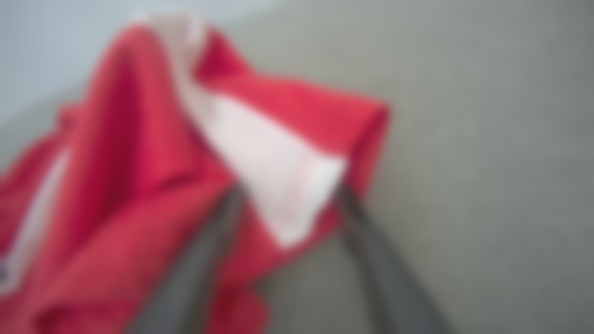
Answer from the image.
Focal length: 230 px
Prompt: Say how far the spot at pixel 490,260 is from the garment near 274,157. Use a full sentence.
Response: The straight-line distance between the spot at pixel 490,260 and the garment near 274,157 is 93 millimetres.

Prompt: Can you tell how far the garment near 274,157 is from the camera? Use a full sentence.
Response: The distance between the lens and the garment near 274,157 is 96 millimetres.

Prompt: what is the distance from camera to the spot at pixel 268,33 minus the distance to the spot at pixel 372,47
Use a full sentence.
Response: The depth gap between the spot at pixel 372,47 and the farther spot at pixel 268,33 is 51 millimetres.

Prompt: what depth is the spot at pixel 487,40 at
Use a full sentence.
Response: The spot at pixel 487,40 has a depth from the camera of 119 millimetres.

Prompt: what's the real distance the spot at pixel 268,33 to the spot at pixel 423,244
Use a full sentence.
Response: The segment joining the spot at pixel 268,33 and the spot at pixel 423,244 has a length of 203 millimetres.

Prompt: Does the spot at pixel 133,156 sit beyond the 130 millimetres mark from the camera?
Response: No

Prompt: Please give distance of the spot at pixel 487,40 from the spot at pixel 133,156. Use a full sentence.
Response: The estimated distance from the spot at pixel 133,156 to the spot at pixel 487,40 is 186 millimetres.

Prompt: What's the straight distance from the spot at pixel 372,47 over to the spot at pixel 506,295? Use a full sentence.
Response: From the spot at pixel 372,47 to the spot at pixel 506,295 it is 148 millimetres.

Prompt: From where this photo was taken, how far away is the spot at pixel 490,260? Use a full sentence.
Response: The spot at pixel 490,260 appears at a camera distance of 82 millimetres.

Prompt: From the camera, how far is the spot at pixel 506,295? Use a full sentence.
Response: The spot at pixel 506,295 appears at a camera distance of 77 millimetres.

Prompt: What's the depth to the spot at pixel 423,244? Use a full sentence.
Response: The estimated depth of the spot at pixel 423,244 from the camera is 91 millimetres.

